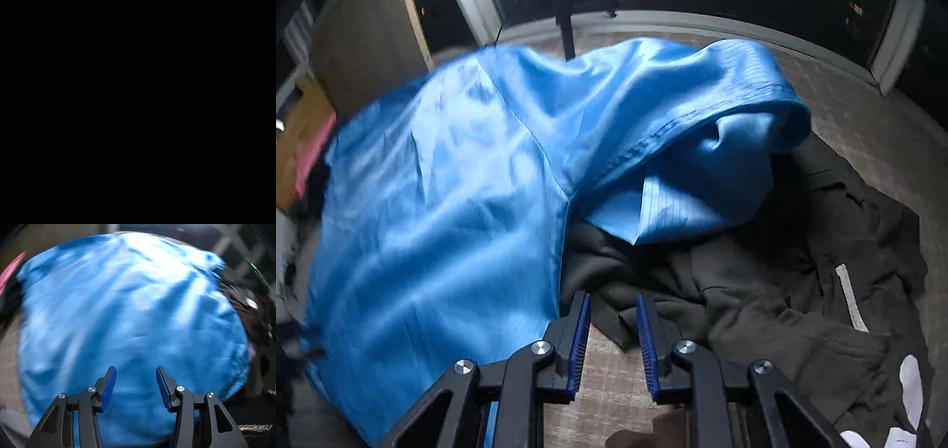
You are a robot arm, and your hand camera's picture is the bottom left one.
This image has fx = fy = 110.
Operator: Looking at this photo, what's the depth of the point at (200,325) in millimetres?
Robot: 217
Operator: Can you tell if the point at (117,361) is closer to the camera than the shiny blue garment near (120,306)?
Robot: Yes.
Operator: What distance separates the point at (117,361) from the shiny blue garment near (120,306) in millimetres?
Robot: 96
